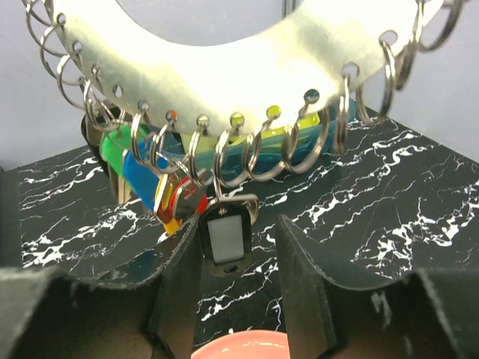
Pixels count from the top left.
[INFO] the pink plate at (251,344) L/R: right
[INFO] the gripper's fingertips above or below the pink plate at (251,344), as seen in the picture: above
